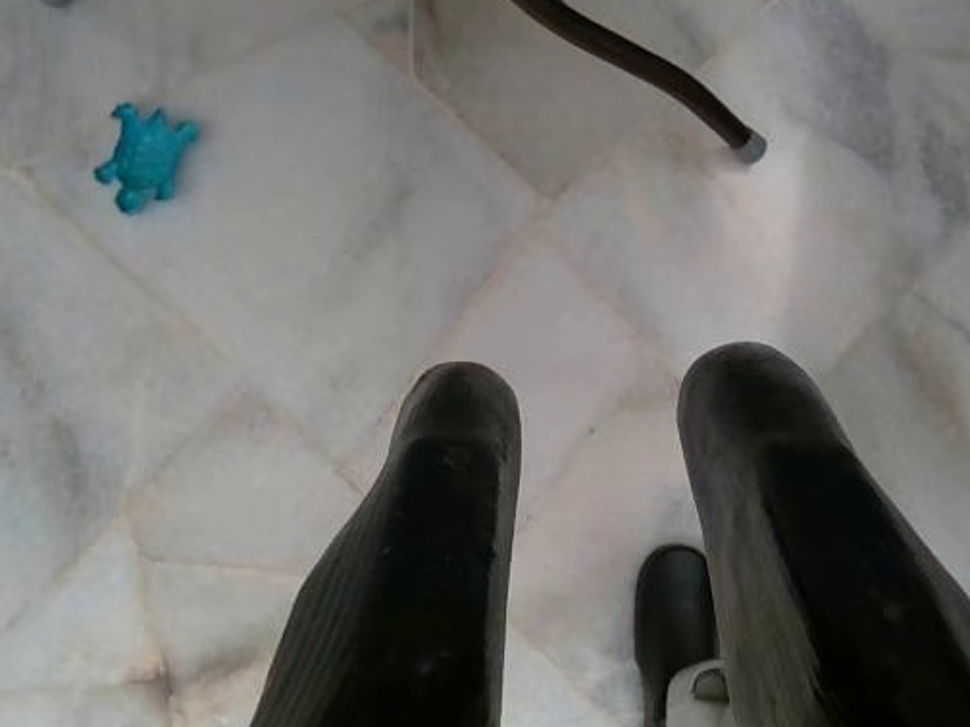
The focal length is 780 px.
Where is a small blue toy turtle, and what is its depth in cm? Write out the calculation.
Position in the image: (145, 156)
Opposite edges: (120, 212), (161, 108)
Size in the image = sqrt((161 - 120)^2 + (212 - 108)^2) = 112 px
Real size: about 9.7 cm
Depth = focal length * real size / size in the image = 780 * 9.7 / 112 = 67.6 cm
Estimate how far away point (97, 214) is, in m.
0.664
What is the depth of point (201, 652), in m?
0.633
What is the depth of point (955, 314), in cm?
69.6
